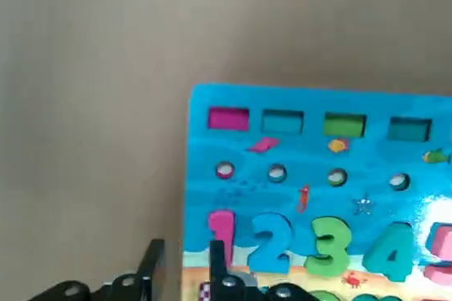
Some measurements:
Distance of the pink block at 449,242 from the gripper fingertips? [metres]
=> 0.162 m
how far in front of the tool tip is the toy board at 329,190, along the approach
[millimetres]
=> 43 mm
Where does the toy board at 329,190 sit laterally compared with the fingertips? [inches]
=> Right by 3.3 in
